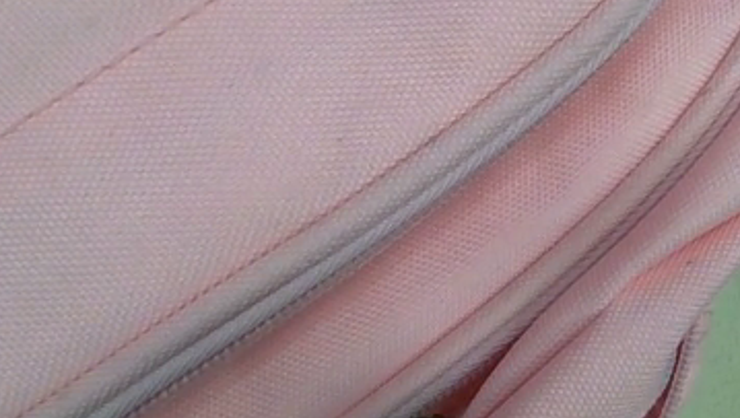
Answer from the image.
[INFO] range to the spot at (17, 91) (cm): 14.2
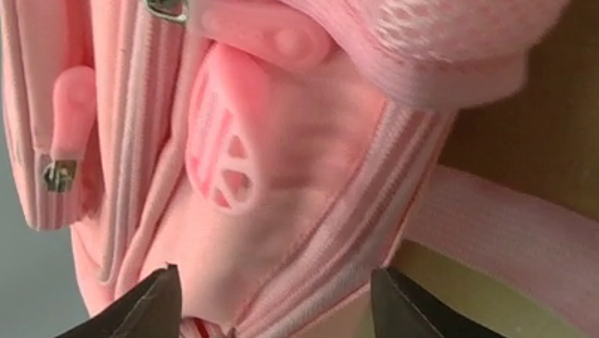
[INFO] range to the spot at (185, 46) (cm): 14.3
